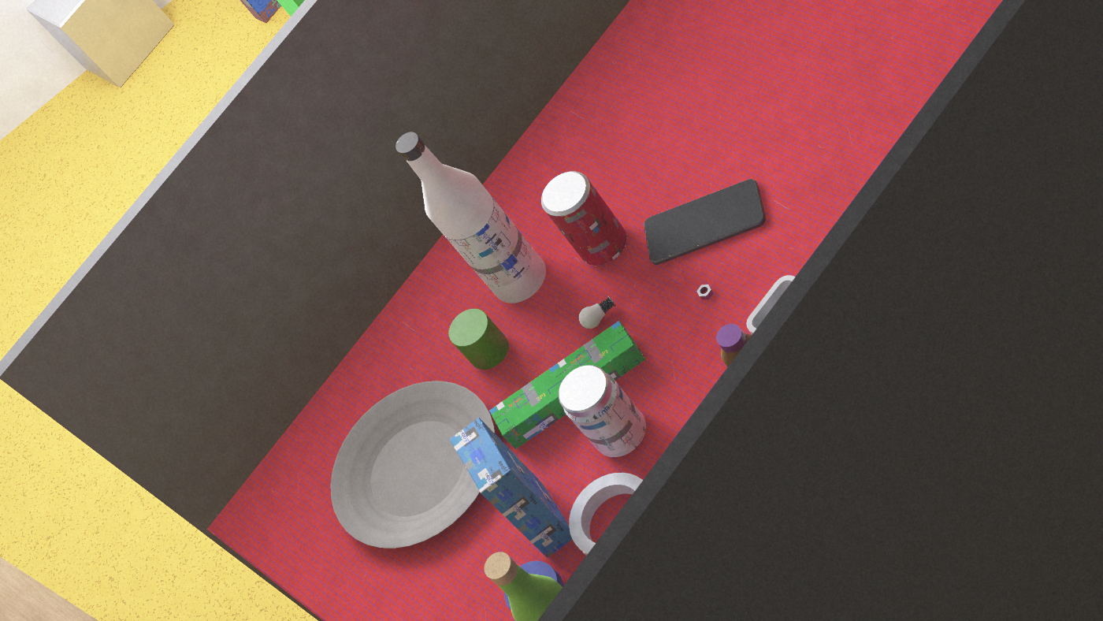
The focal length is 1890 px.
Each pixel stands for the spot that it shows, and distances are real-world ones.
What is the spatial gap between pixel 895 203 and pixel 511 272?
0.77 meters

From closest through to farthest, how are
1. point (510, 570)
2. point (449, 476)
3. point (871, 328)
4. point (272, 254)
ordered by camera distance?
1. point (871, 328)
2. point (510, 570)
3. point (449, 476)
4. point (272, 254)

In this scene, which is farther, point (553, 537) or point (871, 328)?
point (553, 537)

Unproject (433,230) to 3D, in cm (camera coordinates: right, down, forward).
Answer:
(-17.4, -11.8, 280.1)

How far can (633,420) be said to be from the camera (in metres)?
2.19

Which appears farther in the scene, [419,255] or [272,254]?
[419,255]

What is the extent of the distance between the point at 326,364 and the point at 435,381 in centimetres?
40.8

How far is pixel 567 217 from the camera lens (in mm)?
2306

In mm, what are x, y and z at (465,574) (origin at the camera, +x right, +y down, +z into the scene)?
(-102, 311, 2234)

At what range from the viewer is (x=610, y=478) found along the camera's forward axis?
7.170 feet

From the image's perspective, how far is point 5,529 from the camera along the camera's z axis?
3.71 meters

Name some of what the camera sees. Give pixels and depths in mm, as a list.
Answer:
- can (584, 218): 2315 mm
- jar (602, 410): 2150 mm

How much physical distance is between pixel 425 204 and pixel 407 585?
1.505 ft

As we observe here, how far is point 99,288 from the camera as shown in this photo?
242.7 centimetres

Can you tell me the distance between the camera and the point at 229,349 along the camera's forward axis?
2615 mm

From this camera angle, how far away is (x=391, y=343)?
2.48 meters

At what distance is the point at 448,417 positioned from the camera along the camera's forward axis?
7.751 ft

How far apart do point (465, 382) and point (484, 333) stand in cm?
8.4
